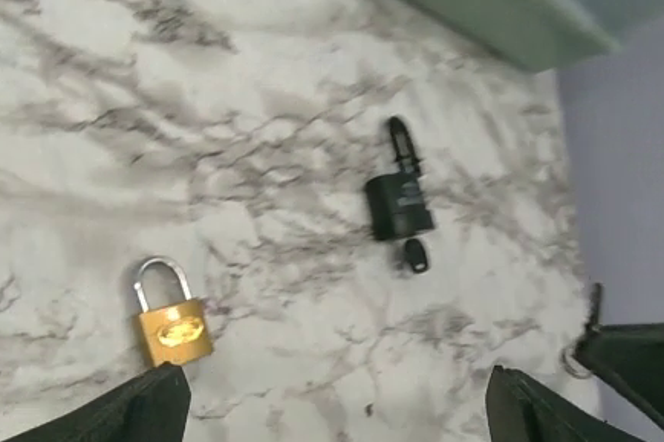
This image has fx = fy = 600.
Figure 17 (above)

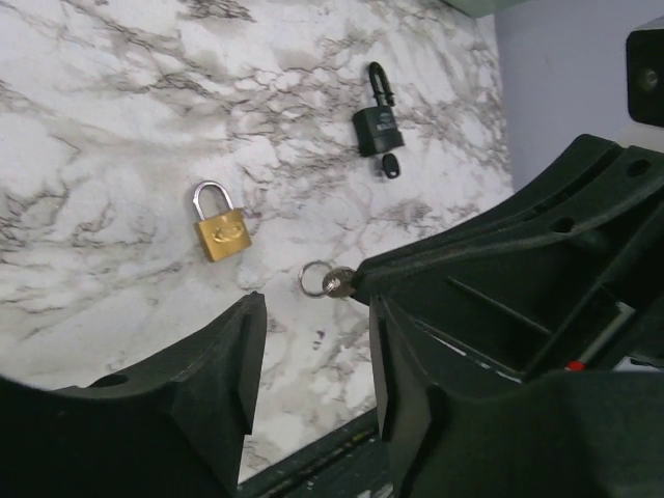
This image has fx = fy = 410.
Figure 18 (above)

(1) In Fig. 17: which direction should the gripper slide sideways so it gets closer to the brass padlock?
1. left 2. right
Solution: 1. left
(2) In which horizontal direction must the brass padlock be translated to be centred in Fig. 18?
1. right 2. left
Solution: 1. right
